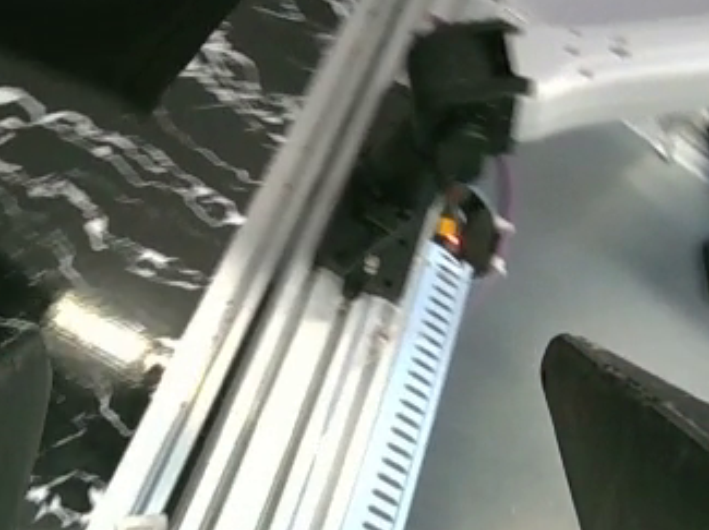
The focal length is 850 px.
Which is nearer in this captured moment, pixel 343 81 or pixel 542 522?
pixel 542 522

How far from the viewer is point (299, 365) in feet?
1.775

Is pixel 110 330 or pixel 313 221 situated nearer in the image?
pixel 110 330

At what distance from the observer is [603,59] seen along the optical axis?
52.3 cm

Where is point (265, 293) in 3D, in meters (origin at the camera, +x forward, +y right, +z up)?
(0.559, -0.059, -0.018)

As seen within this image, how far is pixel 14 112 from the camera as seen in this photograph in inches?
20.49

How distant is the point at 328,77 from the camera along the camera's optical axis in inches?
26.66

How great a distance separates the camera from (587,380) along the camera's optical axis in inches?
5.25

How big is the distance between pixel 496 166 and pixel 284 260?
0.238 metres

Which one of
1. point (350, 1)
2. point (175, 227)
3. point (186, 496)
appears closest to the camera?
point (186, 496)

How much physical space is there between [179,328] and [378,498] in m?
0.160

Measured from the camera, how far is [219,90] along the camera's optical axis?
0.613 meters

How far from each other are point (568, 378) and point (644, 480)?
1.32 inches

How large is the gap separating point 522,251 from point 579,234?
0.250 ft

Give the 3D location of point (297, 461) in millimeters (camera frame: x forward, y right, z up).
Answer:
(509, -34, -117)

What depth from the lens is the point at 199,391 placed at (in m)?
0.502

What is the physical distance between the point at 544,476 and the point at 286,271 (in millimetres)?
228

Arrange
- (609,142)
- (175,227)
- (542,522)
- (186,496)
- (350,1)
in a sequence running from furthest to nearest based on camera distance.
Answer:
(609,142)
(350,1)
(542,522)
(175,227)
(186,496)

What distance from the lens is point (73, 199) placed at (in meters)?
0.514

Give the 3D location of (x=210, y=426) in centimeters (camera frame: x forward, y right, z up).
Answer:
(49.9, -8.5, -9.5)

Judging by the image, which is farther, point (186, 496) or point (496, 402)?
point (496, 402)

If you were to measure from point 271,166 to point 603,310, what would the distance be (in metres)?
0.303

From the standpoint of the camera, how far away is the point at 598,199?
0.779 metres
